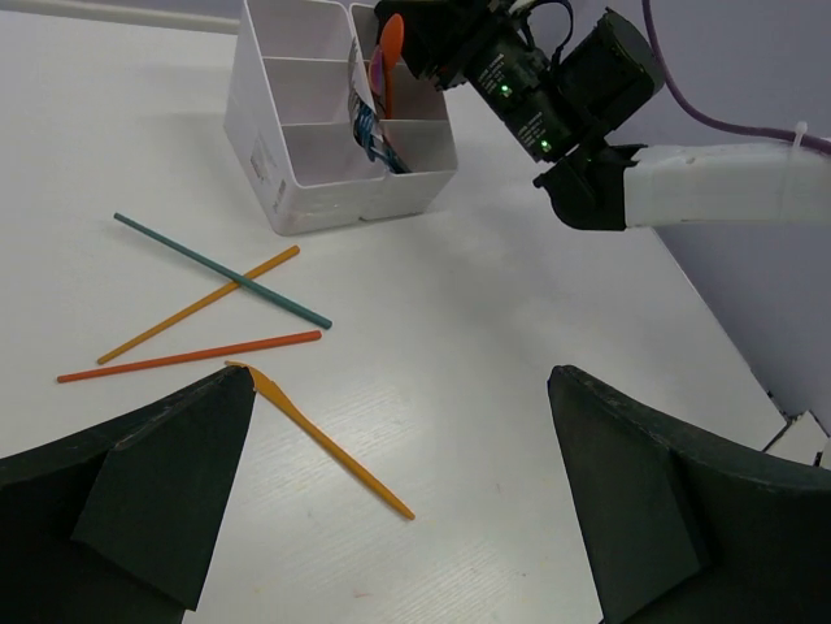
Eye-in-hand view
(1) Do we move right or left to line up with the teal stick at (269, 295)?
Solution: left
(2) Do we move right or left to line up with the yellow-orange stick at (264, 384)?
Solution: left
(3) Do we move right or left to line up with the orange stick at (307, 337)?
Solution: left
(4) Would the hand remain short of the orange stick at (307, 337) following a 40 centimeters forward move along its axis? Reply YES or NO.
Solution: NO.
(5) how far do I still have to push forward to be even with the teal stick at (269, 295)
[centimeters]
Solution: 20.1
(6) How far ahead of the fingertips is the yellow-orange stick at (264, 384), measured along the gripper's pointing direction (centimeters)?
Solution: 12.8
